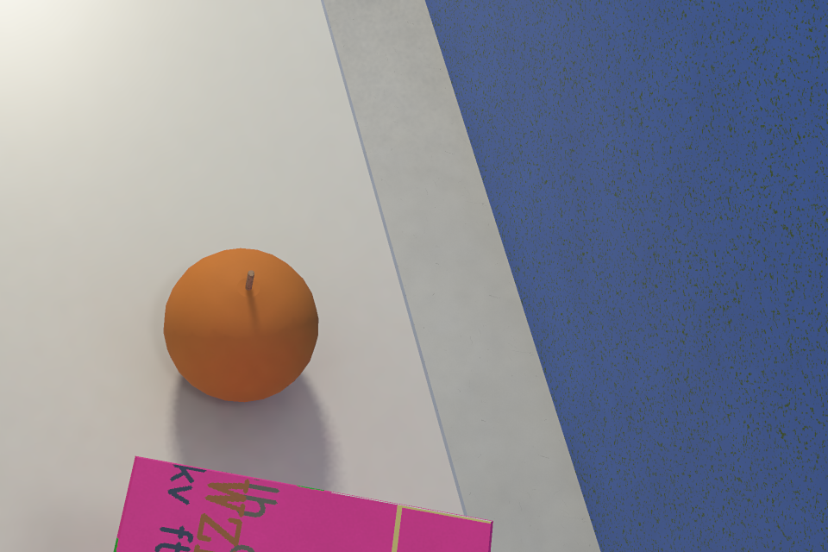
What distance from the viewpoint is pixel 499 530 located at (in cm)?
133.6

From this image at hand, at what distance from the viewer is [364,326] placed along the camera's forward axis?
68.8 cm

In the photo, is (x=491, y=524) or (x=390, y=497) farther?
(x=390, y=497)

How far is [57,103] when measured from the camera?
0.721 m

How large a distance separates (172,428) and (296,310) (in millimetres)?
71

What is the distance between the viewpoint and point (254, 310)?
2.032ft

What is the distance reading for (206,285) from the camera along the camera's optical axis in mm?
624

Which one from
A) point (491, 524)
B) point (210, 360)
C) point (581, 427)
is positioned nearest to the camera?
point (491, 524)

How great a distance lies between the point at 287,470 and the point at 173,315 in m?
0.076

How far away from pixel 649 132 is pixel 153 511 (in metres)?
0.774

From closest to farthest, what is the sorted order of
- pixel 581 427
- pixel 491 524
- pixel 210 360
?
pixel 491 524
pixel 210 360
pixel 581 427

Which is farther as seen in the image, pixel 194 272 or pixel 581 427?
pixel 581 427

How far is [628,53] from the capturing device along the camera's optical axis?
3.897ft

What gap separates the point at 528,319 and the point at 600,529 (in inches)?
8.07

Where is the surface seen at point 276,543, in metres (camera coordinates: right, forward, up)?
(-0.037, 0.451, -0.073)

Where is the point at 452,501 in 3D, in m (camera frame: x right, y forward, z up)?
(0.015, 0.652, -0.089)

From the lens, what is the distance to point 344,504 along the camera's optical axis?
461 mm

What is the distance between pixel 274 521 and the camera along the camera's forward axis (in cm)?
45.4

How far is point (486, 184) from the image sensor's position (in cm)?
151.5

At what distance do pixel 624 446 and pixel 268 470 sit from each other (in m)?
0.665

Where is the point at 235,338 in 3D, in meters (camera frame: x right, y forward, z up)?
(-0.066, 0.617, -0.023)

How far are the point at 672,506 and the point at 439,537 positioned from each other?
76.6 cm
